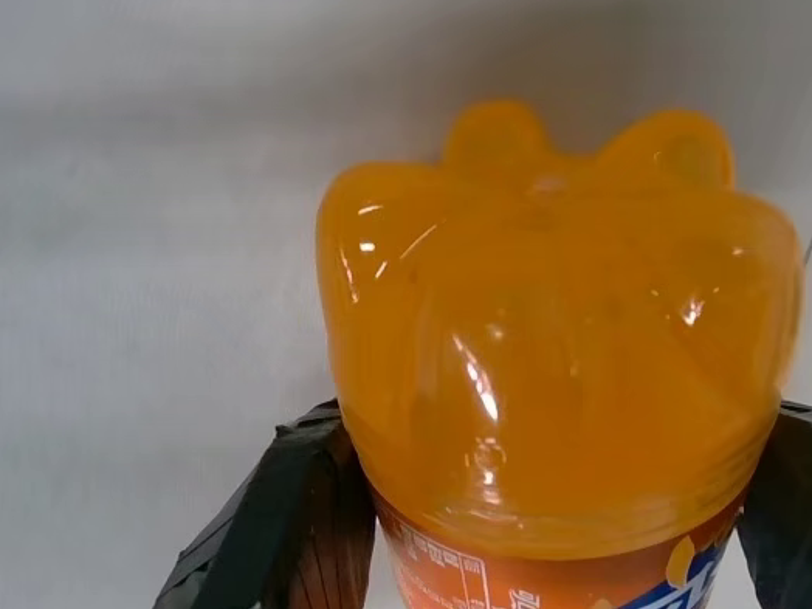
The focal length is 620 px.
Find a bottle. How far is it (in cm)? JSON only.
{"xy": [563, 330], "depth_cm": 6.0}
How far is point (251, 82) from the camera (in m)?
0.074
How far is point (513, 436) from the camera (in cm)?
6.2
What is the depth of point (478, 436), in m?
0.063
